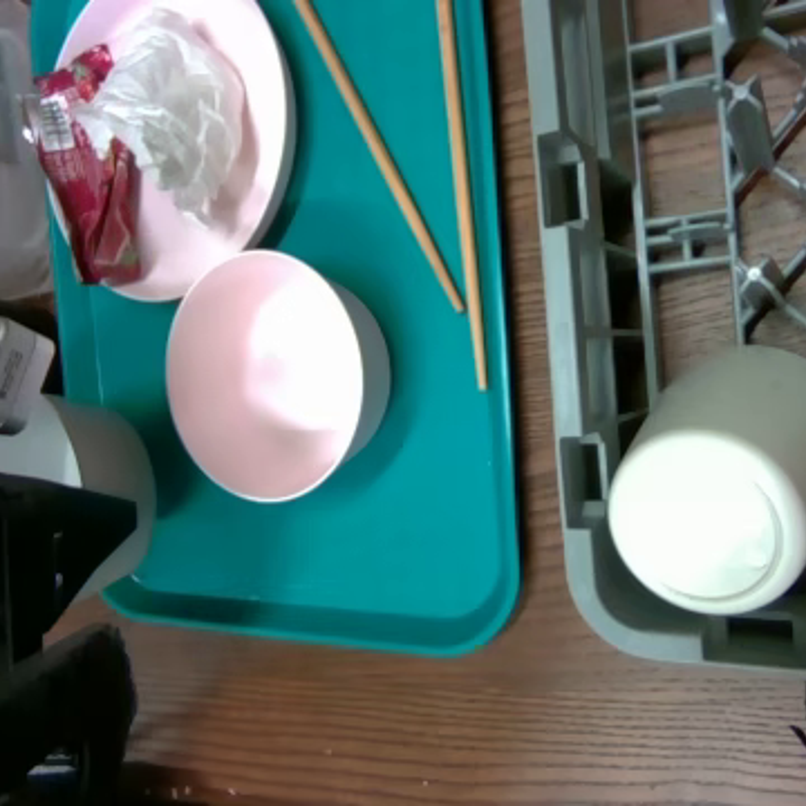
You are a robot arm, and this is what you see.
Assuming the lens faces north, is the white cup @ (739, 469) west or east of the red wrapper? east
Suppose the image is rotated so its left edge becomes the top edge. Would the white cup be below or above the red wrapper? below
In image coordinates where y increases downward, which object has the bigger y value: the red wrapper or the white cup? the white cup
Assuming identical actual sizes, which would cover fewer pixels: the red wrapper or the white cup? the red wrapper
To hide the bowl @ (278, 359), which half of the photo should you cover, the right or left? left
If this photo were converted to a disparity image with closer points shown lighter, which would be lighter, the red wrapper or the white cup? the white cup
